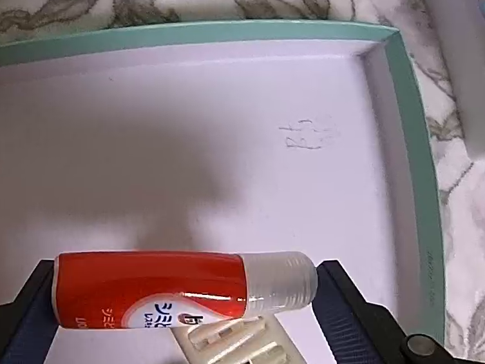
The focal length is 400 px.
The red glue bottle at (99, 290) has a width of 2.0 cm.
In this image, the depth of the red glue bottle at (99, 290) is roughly 9.6 cm.
